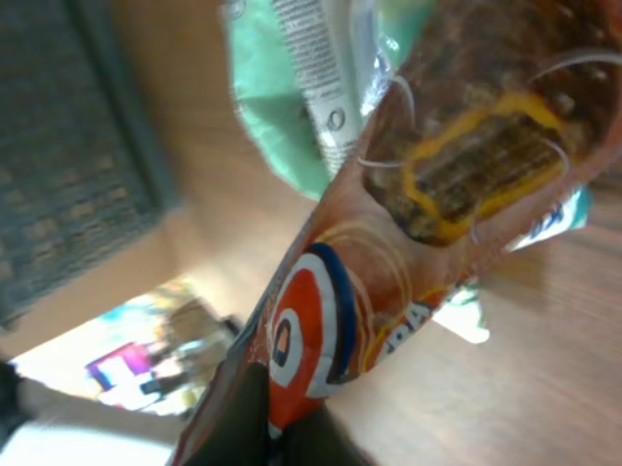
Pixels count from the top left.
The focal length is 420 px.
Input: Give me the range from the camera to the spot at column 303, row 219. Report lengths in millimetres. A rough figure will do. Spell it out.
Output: Two hundred ninety millimetres.
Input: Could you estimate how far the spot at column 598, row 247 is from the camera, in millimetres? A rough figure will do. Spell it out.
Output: One hundred thirty-five millimetres.
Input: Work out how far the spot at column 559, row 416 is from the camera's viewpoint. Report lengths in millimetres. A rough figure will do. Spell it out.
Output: One hundred eighty millimetres.
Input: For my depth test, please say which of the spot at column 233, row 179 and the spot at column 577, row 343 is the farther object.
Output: The spot at column 233, row 179.
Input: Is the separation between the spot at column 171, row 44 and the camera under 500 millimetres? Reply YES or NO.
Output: YES.
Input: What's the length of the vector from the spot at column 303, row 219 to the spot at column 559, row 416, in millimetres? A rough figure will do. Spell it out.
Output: One hundred seventy-four millimetres.
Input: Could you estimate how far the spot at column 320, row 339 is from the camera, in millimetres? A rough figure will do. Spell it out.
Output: Seventy-two millimetres.
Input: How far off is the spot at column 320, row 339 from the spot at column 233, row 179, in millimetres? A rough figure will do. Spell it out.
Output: Three hundred sixteen millimetres.
